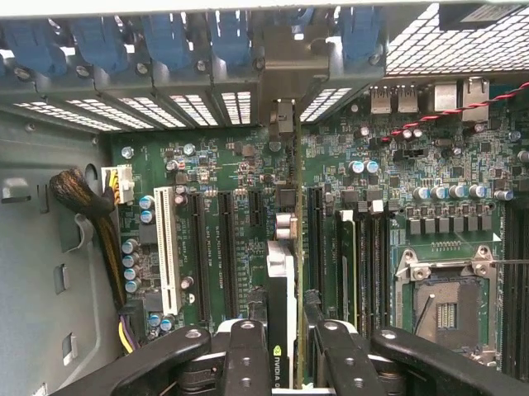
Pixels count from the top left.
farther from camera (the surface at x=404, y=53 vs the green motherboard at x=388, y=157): The green motherboard at x=388, y=157.
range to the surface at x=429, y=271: 23 centimetres.
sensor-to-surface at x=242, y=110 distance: 16 centimetres.
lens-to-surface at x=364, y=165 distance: 23 centimetres.
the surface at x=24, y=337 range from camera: 14 centimetres.
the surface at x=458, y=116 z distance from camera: 20 centimetres.
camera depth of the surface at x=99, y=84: 11 centimetres.
